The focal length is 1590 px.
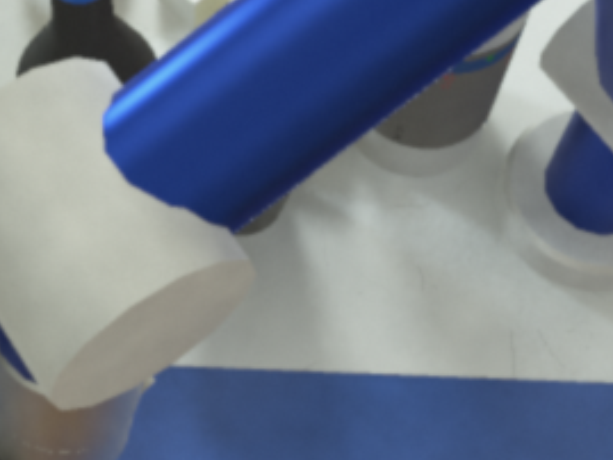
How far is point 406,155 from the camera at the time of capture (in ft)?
3.274

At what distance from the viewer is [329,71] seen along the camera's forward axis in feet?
1.727

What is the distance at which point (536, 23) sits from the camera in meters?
1.075

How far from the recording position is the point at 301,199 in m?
1.011

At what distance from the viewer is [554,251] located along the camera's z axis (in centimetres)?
97.3

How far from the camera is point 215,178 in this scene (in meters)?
0.531
